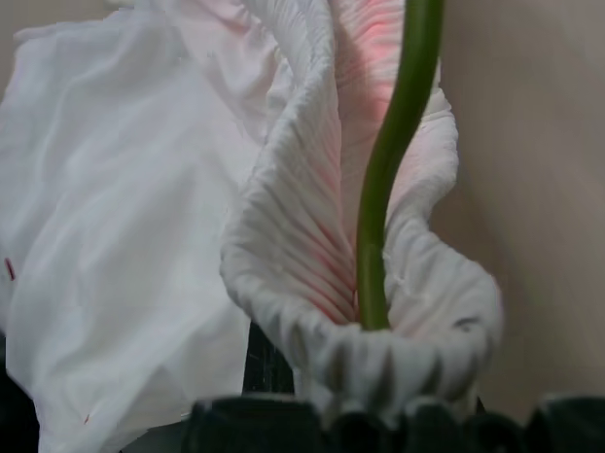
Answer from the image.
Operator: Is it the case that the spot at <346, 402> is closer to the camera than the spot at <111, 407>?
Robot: Yep.
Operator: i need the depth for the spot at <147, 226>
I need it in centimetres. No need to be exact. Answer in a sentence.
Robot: The depth at the spot at <147, 226> is 19 centimetres.
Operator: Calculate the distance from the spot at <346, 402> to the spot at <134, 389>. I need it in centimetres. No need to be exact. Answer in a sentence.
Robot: The actual distance between the spot at <346, 402> and the spot at <134, 389> is close to 12 centimetres.
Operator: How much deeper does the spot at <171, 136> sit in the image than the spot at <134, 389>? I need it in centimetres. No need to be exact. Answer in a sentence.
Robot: The front-to-back separation from the spot at <134, 389> back to the spot at <171, 136> is 5 centimetres.
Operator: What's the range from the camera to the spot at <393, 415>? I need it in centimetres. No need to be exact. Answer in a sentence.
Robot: From where the picture was taken, the spot at <393, 415> is about 7 centimetres away.
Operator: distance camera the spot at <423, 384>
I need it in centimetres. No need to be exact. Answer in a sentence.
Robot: In this image, the depth of the spot at <423, 384> is roughly 7 centimetres.
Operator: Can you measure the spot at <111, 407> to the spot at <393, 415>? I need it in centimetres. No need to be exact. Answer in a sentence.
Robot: In the real scene, the spot at <111, 407> and the spot at <393, 415> are separated by 14 centimetres, point to point.
